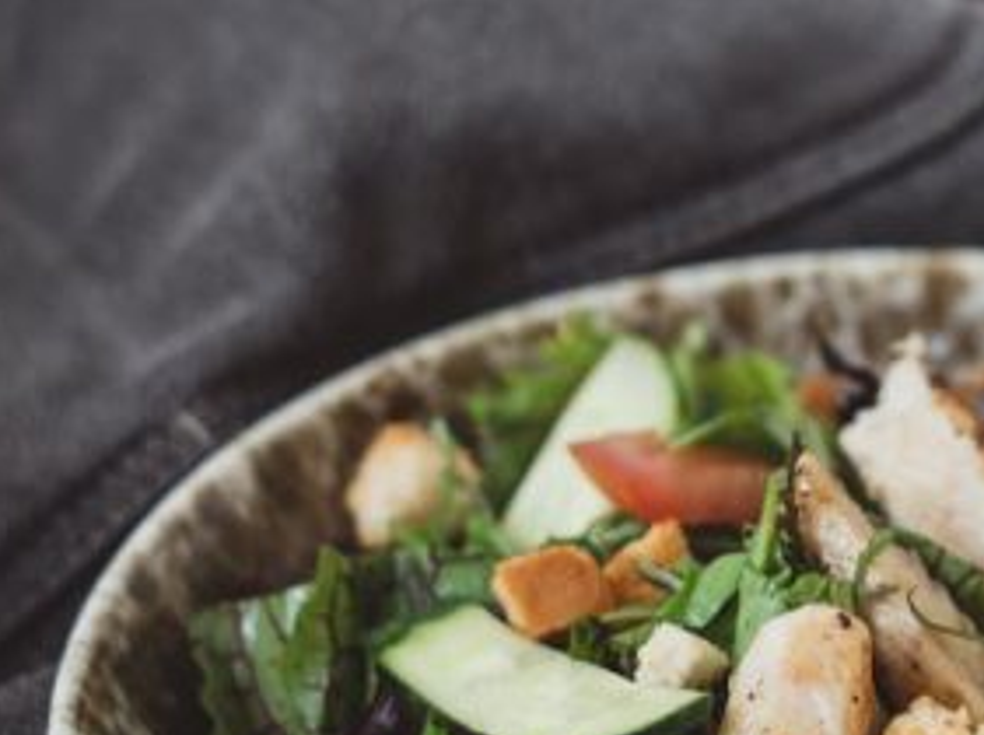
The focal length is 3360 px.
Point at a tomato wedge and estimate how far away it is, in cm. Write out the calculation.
Pixel: (674, 477)
Edge pixels: (572, 456), (761, 495)
Size in pixels = √((761 − 572)² + (495 − 456)²) = 193 px
Actual size ≈ 2.7 cm
Depth = focal length × actual size ÷ size in pixels = 3360 × 2.7 ÷ 193 = 47.0 cm
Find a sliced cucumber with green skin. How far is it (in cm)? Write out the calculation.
Pixel: (534, 691)
Edge pixels: (386, 649), (698, 722)
Size in pixels = √((698 − 386)² + (722 − 649)²) = 320 px
Actual size ≈ 4.2 cm
Depth = focal length × actual size ÷ size in pixels = 3360 × 4.2 ÷ 320 = 44.1 cm
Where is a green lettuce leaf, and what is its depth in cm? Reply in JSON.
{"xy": [274, 694], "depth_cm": 46.7}
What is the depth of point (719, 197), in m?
0.594
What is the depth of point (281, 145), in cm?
58.1
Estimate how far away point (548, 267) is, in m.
0.581
